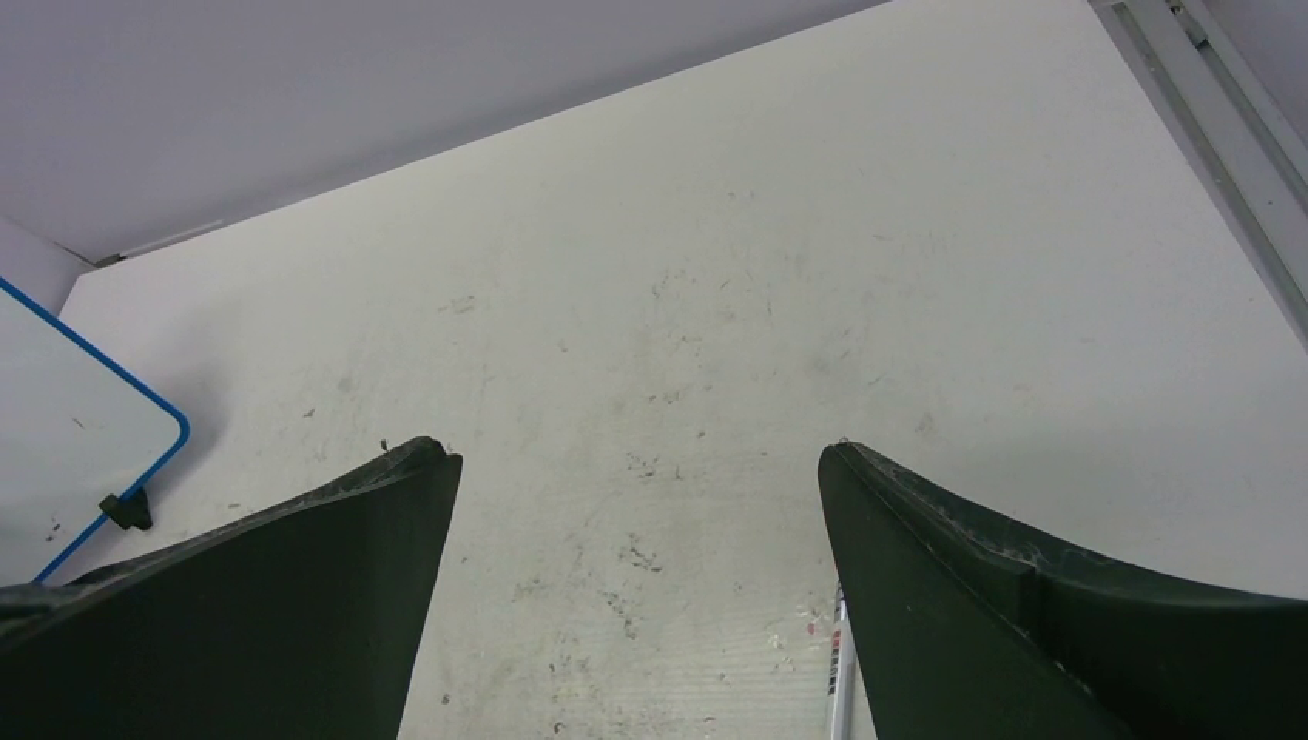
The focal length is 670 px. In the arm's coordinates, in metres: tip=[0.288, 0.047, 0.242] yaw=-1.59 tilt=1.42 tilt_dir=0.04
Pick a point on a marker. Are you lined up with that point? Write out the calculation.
Marker: pixel (838, 679)
Going straight down, the gripper lands at: (813, 630)
Gap right in the image ≈ 0.009 m
Gap up in the image ≈ -0.023 m
Image right, in the arm's axes = (cos(yaw), sin(yaw)) = (cos(-1.59), sin(-1.59)) = (-0.019, -1.000)
Image up, in the arm's axes = (-sin(yaw), cos(yaw)) = (1.000, -0.019)
Move = gap right × image right + gap up × image up = 0.009 × (-0.019, -1.000) + (-0.023) × (1.000, -0.019) = (-0.023, -0.009) m
Goal = tip + move = (0.288, 0.047) + (-0.023, -0.009) = (0.265, 0.038) m
Distance to move = √((-0.023)² + (-0.009)²) = 0.025 m
Lined up (within 0.02 m)? 0.025 ≥ 0.02, so no
